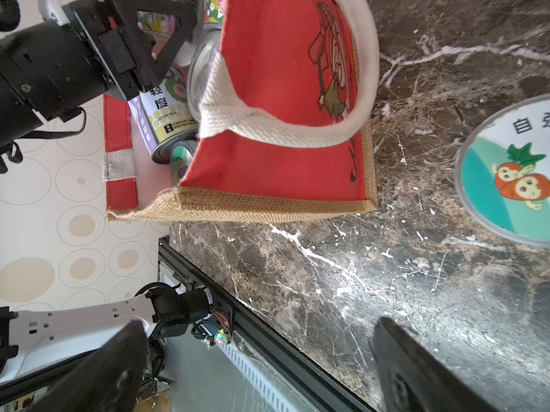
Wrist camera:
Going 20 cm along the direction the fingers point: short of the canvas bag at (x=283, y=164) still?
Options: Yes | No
No
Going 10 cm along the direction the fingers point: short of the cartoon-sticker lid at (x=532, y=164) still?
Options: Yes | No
No
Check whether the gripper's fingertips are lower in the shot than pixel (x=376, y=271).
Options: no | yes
yes
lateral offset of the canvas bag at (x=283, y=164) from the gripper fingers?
Right: 1.6 cm.
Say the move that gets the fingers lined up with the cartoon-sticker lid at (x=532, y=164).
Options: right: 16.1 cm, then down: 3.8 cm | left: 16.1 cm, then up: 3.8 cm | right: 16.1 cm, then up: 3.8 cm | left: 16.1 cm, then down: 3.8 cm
right: 16.1 cm, then up: 3.8 cm
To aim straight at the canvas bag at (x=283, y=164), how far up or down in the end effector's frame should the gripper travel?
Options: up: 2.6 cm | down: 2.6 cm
up: 2.6 cm
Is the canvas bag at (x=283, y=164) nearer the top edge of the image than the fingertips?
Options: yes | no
yes
